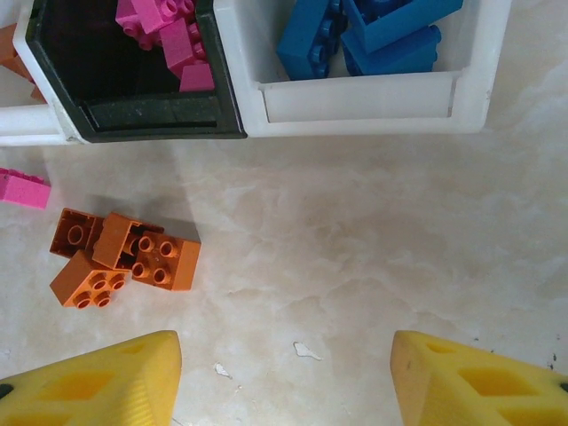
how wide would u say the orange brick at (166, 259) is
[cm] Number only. 3.6
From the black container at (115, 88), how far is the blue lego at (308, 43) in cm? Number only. 14.4
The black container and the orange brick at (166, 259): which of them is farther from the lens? black container
